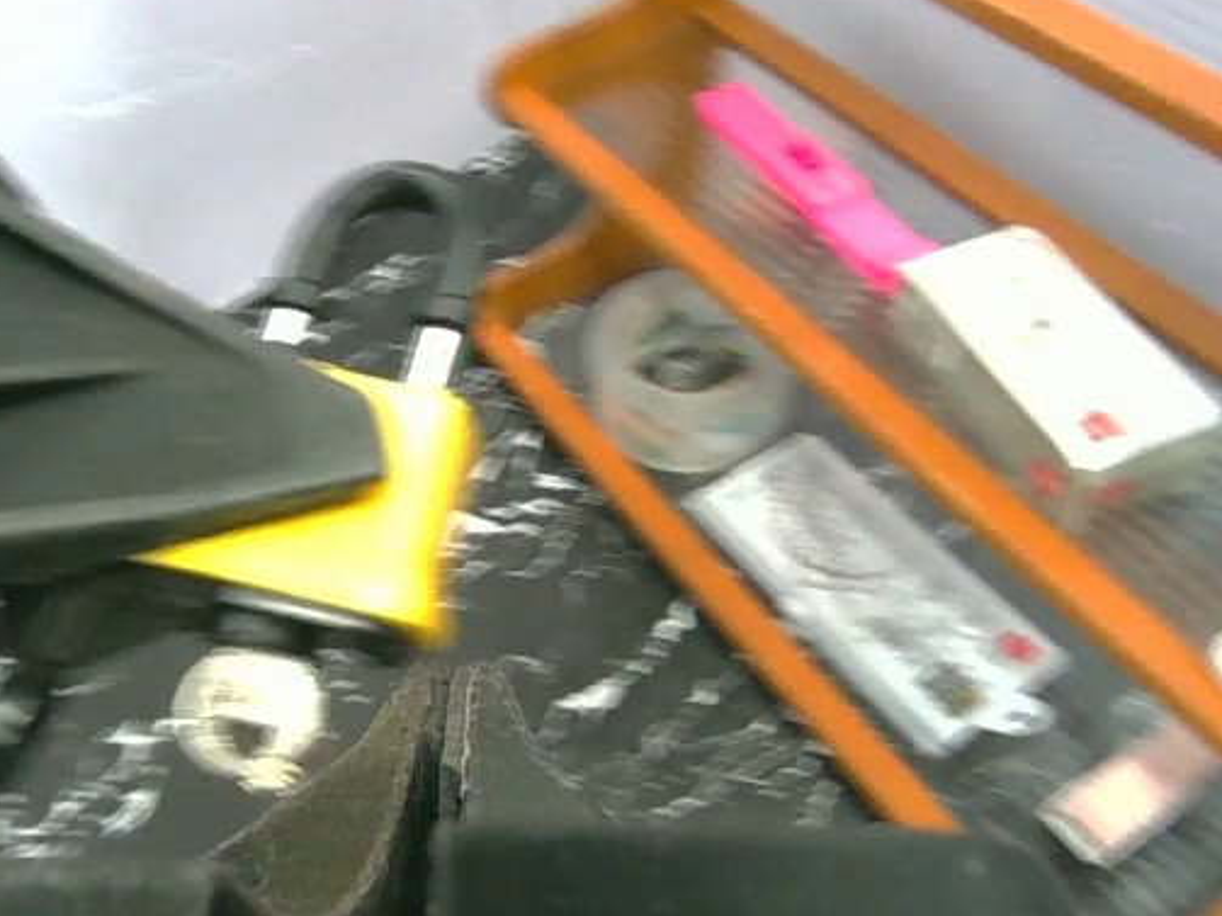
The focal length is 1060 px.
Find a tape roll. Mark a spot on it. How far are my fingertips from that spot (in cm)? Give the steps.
Where the fingertips would meet: pixel (451, 684), depth: about 14.9 cm
Tape roll: pixel (696, 385), depth: about 57.1 cm
Ahead = object depth - fingertip depth = 57.1 - 14.9 = 42.2 cm
Right of the fingertips: about 11.0 cm
Down from the fingertips: about -11.2 cm
Distance = sqrt(ahead^2 + right^2 + down^2) = sqrt(42.2^2 + 11.0^2 + (-11.2)^2) = 45.0 cm
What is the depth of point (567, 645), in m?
0.537
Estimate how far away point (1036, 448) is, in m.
0.360
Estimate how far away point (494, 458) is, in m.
0.611
